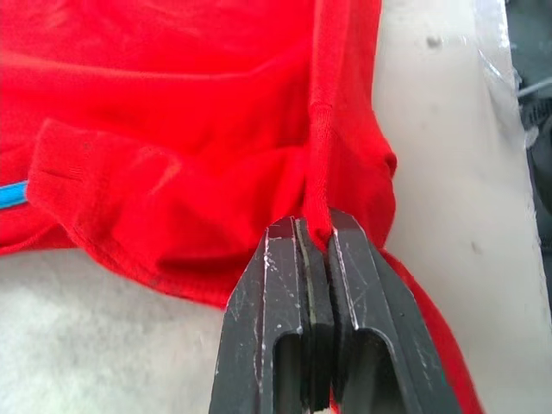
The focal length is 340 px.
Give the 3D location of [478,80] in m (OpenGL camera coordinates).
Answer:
(0.112, 0.070, -0.187)

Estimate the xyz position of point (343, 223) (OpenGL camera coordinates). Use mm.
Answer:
(15, -4, -75)

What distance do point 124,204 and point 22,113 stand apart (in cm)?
6.9

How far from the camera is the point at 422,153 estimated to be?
165 mm

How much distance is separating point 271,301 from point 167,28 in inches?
6.13

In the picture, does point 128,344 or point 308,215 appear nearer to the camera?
point 308,215

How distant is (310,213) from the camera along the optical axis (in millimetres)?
79

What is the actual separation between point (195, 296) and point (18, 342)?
0.070 metres

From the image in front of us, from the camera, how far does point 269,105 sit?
0.142 meters

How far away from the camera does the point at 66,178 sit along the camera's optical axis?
105mm

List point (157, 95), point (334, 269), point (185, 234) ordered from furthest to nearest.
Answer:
point (157, 95), point (185, 234), point (334, 269)

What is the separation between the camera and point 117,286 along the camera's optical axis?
0.126 meters

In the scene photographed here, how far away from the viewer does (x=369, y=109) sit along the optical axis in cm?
15.6

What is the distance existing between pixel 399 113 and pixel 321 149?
0.335 feet

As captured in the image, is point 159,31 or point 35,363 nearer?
point 35,363

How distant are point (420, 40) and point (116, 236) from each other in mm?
196

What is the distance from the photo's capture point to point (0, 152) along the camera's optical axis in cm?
12.1

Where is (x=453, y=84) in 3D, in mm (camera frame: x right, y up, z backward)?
(97, 67, -185)

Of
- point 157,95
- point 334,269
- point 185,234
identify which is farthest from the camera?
point 157,95

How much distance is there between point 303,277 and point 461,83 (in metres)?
0.174

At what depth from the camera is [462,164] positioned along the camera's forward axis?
0.538 feet

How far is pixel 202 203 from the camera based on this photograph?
0.104 metres
